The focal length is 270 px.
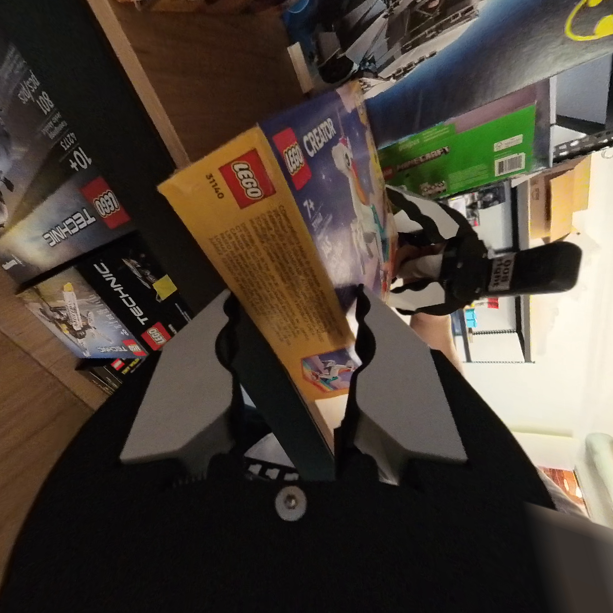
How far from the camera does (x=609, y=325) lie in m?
3.307

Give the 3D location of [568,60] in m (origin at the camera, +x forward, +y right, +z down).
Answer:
(0.186, 0.169, -0.159)

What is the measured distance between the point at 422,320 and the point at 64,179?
459mm

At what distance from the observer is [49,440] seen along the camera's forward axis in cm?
7.5

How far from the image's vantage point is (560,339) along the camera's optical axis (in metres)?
3.534

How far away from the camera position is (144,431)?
0.213 feet

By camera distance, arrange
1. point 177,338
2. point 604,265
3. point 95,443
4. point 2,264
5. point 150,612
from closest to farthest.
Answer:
point 150,612 → point 95,443 → point 177,338 → point 2,264 → point 604,265

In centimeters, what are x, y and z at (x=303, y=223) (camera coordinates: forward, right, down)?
(10.1, -0.1, -3.0)

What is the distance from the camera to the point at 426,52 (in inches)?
8.10

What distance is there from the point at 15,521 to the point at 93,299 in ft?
1.039

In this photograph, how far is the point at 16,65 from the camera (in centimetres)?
19.8

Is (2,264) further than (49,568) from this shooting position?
Yes

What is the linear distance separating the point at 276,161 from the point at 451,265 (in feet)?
0.901

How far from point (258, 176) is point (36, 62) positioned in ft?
0.443

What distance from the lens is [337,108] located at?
158mm

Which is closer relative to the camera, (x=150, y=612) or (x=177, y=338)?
(x=150, y=612)

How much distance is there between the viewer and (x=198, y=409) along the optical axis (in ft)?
0.231

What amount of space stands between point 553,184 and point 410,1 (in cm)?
308.6

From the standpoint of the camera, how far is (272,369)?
0.628ft

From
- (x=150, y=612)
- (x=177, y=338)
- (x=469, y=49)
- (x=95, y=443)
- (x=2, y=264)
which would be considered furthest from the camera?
(x=2, y=264)

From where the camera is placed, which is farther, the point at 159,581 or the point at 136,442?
the point at 136,442

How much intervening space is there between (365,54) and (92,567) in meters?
0.305

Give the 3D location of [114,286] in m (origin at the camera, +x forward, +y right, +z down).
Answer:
(0.325, -0.232, -0.024)
